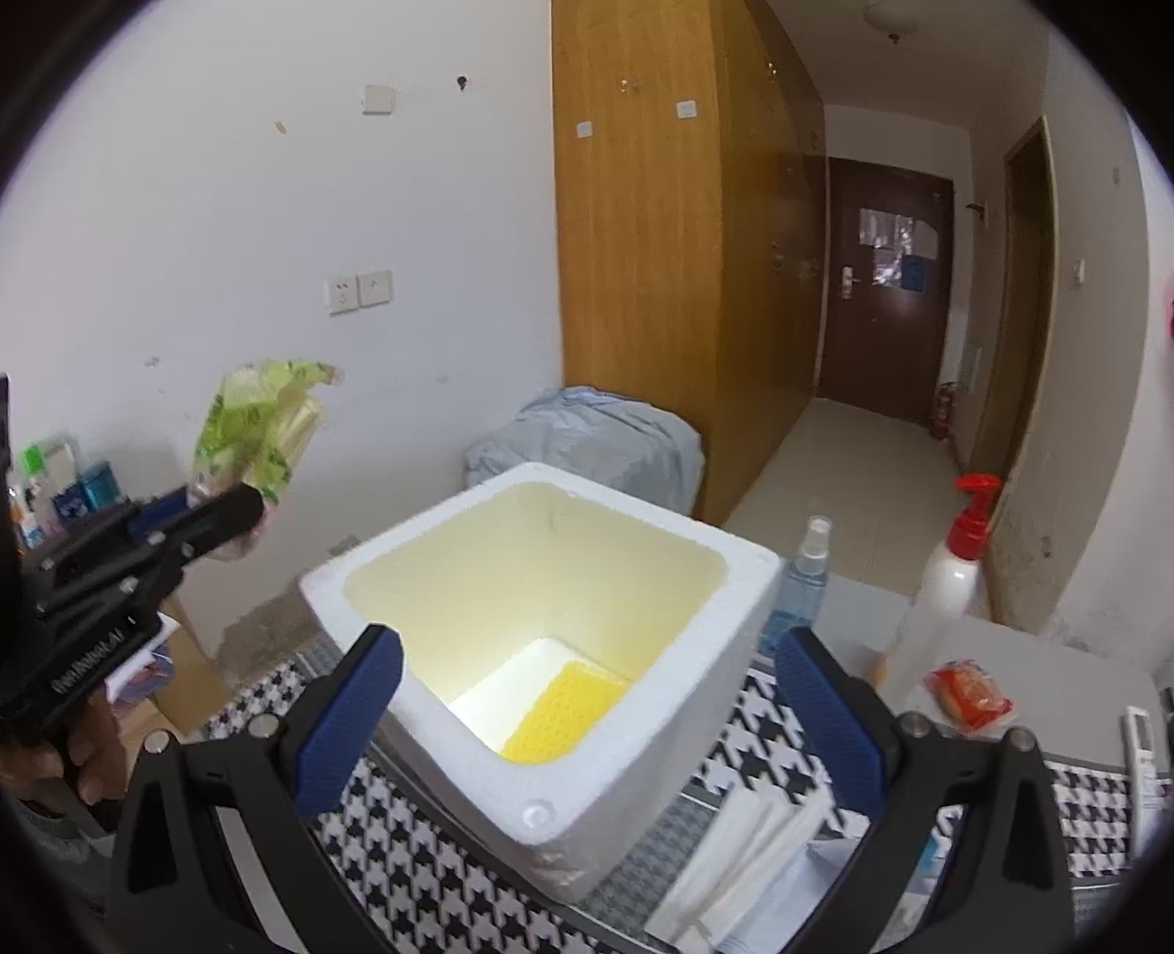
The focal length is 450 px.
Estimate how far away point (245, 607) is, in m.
0.85
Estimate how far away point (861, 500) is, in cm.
195.2
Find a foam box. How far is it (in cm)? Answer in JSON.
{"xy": [666, 601], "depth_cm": 24.7}
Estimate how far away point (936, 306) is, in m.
2.38
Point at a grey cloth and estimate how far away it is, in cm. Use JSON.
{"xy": [629, 445], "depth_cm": 126.2}
